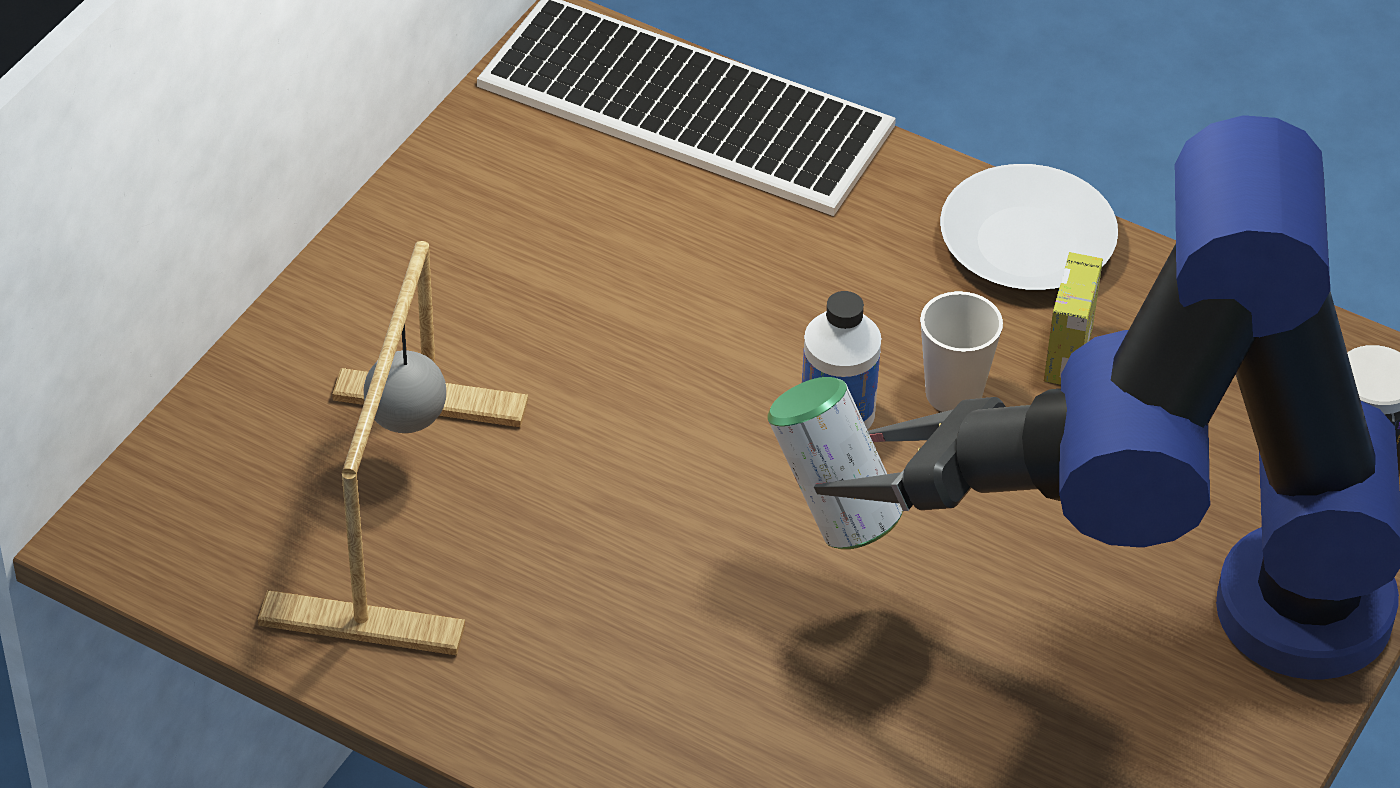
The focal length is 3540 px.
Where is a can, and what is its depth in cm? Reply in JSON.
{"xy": [832, 454], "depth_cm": 269.7}
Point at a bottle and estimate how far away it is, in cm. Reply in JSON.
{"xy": [845, 350], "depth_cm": 286.7}
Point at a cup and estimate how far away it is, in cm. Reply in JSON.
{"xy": [958, 347], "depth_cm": 296.7}
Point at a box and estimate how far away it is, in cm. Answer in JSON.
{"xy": [1072, 312], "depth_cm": 292.2}
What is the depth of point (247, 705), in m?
3.349
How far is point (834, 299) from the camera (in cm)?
286.5
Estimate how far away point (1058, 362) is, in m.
2.964
